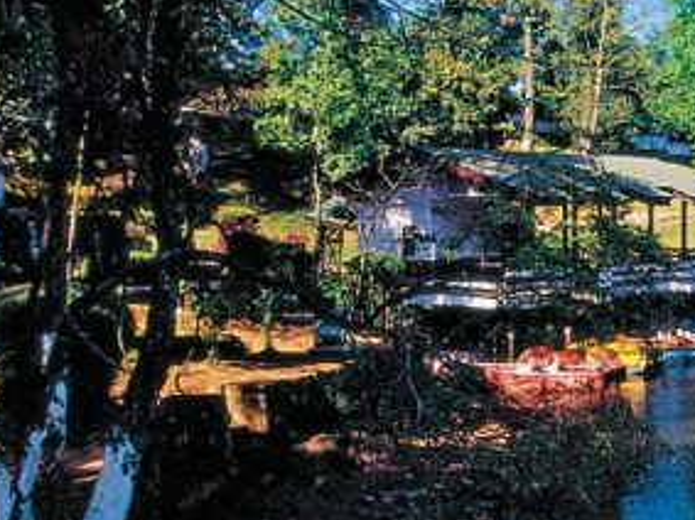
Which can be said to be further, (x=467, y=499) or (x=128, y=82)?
(x=467, y=499)

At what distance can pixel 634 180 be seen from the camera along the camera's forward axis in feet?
113

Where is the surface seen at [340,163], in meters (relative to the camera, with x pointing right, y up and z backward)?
(-0.21, 2.93, -35.51)

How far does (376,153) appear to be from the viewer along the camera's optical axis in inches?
1426

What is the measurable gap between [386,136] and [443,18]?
32.2 metres

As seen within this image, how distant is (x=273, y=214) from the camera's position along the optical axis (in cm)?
3721

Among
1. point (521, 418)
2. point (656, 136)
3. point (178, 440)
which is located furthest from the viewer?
point (656, 136)

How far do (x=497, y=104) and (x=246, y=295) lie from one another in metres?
34.2

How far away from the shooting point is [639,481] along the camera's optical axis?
21072 millimetres

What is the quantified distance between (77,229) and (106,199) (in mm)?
1572

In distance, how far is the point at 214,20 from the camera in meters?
7.00

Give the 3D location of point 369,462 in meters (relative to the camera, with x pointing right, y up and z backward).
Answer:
(0.40, -3.44, -20.22)

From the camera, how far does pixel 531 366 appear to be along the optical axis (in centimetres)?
2895

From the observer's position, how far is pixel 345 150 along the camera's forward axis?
116 feet

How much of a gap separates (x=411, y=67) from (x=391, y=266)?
19.4 meters

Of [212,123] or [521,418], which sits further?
[521,418]

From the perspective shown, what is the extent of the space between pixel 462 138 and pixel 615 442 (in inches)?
951

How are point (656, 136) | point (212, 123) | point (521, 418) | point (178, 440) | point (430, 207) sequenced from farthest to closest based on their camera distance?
point (656, 136)
point (430, 207)
point (521, 418)
point (178, 440)
point (212, 123)

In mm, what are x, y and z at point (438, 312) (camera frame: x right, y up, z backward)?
(2457, -1430, -31655)

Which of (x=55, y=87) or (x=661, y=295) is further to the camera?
(x=661, y=295)

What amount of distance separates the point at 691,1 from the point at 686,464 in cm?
3690

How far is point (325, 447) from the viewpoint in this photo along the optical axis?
1964cm

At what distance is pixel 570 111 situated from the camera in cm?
4458
